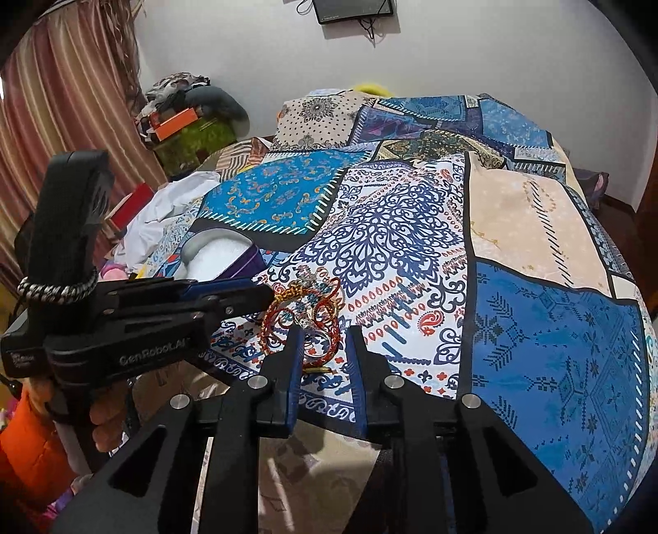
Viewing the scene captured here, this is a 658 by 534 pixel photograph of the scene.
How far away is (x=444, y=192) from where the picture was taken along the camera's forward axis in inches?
8.19

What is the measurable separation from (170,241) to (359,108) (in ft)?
1.813

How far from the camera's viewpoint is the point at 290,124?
0.600m

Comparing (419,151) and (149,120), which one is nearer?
(419,151)

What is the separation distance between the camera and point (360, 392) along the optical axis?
7.7 cm

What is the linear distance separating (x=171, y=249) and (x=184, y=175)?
1488 mm

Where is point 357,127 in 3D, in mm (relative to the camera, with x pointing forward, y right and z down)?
(564, 95, -367)

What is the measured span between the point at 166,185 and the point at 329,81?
1060 millimetres

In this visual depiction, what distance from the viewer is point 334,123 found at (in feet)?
1.833

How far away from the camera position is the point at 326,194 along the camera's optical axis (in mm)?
308

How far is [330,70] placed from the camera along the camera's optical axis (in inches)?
43.92

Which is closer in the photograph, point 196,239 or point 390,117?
point 196,239

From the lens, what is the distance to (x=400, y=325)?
0.469 ft

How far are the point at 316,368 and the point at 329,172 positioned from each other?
0.293 m

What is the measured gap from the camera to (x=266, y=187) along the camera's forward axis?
0.364m

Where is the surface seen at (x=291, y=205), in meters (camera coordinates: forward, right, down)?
(0.316, -0.037, -0.085)

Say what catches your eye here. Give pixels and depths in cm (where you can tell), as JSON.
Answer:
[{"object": "bedspread", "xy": [534, 329], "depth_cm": 11.4}, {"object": "striped curtain", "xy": [61, 102]}, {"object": "red bracelet", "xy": [334, 348]}]

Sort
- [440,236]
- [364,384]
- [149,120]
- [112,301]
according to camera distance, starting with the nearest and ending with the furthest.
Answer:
[364,384] < [112,301] < [440,236] < [149,120]
